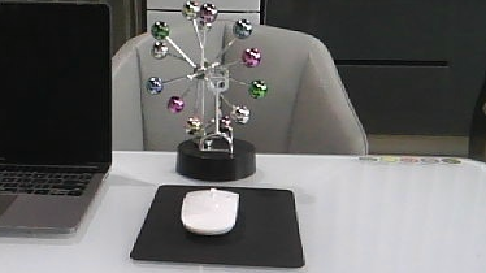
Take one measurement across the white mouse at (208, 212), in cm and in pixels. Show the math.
True size ≈ 5.6 cm
Opposite edges: (181, 212), (237, 212)
Size in the image = 237 - 181 = 56 px
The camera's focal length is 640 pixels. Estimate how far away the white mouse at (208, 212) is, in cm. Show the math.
Distance from the camera = focal length · true size / size in the image = 640 · 5.6 / 56 = 64.0 cm
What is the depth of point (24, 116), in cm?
83.2
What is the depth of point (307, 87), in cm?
101.4
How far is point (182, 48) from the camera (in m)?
1.02
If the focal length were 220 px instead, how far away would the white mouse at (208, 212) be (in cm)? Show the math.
Distance from the camera = focal length · true size / size in the image = 220 · 5.6 / 56 = 22.0 cm
